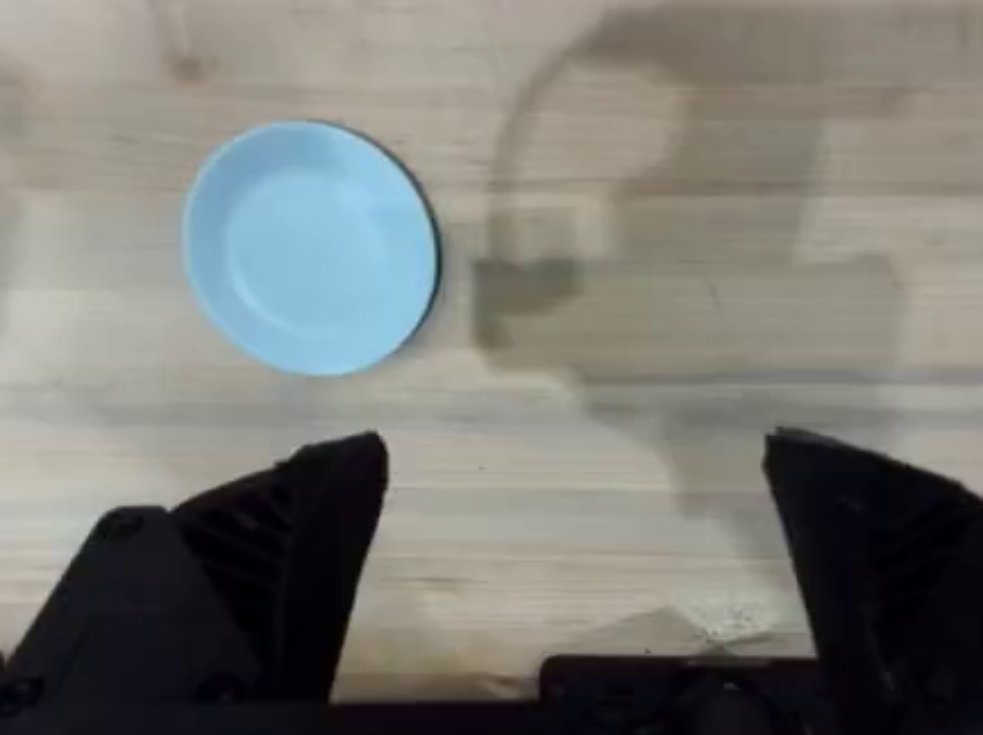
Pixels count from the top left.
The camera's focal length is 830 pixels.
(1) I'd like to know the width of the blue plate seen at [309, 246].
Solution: My estimate is 4.6 inches.
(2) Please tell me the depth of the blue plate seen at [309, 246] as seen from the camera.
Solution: Roughly 14.9 inches from the viewpoint.
